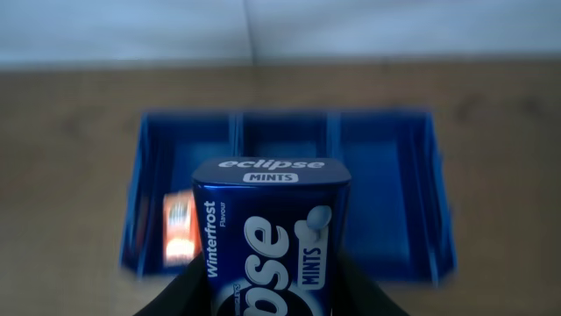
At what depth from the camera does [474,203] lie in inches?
13.39

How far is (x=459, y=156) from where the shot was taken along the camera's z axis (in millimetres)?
360

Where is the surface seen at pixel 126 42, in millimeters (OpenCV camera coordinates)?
(-186, -144, 348)

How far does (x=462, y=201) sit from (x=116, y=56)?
47.4 cm

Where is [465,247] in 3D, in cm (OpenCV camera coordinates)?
(21.2, 9.9, 32.4)

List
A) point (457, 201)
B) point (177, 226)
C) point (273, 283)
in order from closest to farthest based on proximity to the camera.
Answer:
point (273, 283)
point (177, 226)
point (457, 201)

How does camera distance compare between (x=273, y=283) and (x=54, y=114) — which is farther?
(x=54, y=114)

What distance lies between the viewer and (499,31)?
13.97 inches

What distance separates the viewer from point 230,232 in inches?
2.37

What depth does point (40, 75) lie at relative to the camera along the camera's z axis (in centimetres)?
41.8

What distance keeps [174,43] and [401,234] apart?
350 mm

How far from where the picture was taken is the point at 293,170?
0.220 feet

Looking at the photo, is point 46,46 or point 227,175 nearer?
point 227,175

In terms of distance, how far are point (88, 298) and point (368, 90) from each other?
0.427 metres

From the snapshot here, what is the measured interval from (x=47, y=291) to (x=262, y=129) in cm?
30.4

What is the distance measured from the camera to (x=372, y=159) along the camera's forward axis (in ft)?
1.170

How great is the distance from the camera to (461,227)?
1.087 feet

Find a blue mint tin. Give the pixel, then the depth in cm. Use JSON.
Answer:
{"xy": [273, 237], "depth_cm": 6.0}
